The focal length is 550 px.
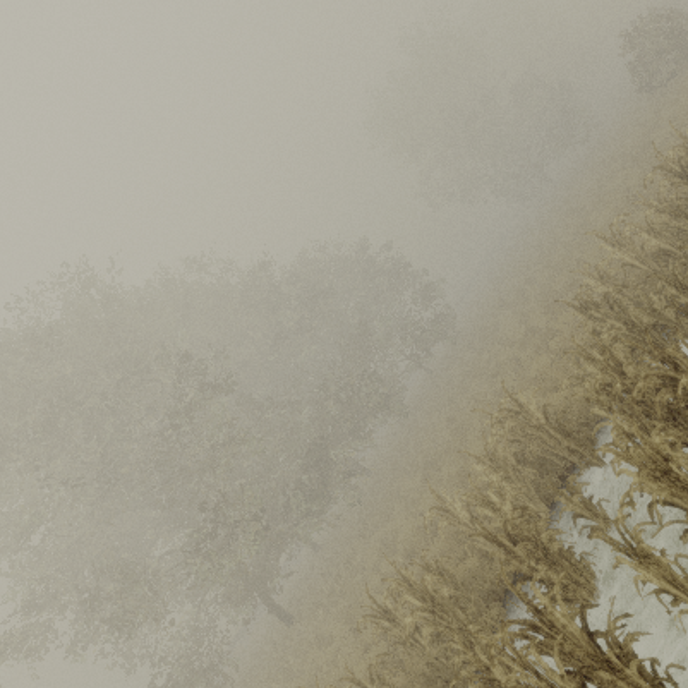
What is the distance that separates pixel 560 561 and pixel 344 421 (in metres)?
19.4

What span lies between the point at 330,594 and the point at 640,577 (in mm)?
14763

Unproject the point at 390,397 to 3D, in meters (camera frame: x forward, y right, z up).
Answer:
(31.65, 2.59, -2.89)

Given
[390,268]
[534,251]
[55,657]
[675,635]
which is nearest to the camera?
[675,635]

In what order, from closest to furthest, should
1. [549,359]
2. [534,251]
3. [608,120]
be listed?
[549,359] < [534,251] < [608,120]

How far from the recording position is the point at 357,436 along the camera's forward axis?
27.4 meters

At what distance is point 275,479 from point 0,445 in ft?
36.2

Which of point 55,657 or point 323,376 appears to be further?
point 55,657

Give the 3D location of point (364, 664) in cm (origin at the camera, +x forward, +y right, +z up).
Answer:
(1082, 37, -592)

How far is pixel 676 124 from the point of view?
17749mm

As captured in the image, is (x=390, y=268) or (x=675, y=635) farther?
(x=390, y=268)

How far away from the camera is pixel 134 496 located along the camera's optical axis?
2092cm

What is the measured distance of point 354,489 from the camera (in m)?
23.3

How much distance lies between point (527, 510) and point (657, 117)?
22610 mm

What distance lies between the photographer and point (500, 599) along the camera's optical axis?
948cm

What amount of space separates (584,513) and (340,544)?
17.9m

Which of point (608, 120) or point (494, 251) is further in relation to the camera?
point (494, 251)

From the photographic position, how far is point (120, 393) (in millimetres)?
18699

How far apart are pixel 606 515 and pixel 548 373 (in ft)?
17.5

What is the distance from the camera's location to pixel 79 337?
23.3 metres
